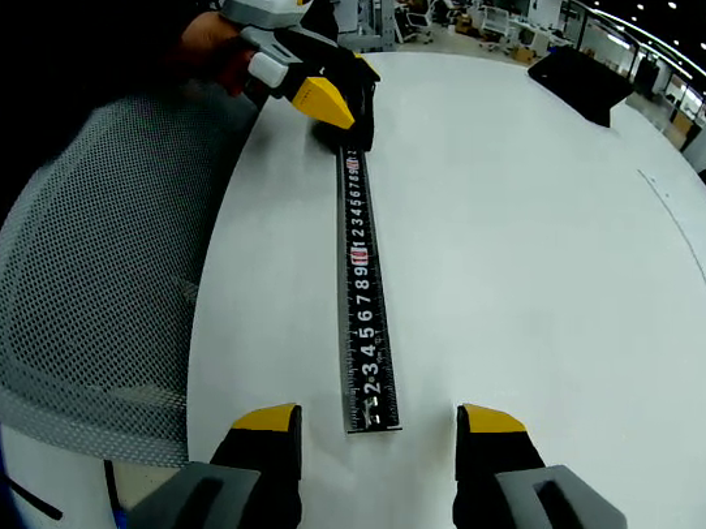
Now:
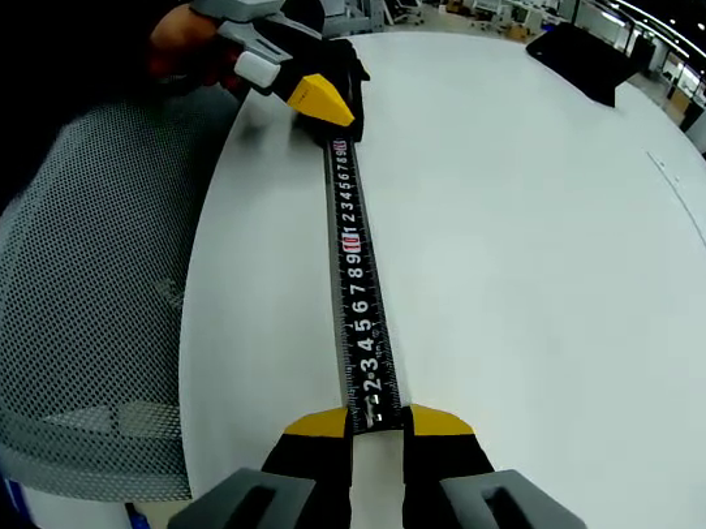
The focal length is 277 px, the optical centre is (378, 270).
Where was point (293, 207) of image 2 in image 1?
[307, 214]
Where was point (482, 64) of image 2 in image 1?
[487, 85]
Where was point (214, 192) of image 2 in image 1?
[230, 195]
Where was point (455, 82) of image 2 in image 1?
[460, 103]
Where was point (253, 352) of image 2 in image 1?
[265, 346]
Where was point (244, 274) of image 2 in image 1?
[258, 273]
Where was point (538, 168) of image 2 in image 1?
[536, 186]
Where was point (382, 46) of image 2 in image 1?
[392, 64]
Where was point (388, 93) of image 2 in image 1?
[398, 111]
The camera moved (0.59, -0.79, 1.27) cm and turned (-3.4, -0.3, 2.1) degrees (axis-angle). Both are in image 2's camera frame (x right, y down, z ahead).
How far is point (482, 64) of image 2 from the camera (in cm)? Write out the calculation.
Match in image 1: (487, 85)
Lens distortion: too large to triangulate
Estimated depth ≈ 32.0 cm
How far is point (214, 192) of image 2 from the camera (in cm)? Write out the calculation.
Match in image 1: (230, 195)
Lens distortion: too large to triangulate
Estimated depth ≈ 19.8 cm
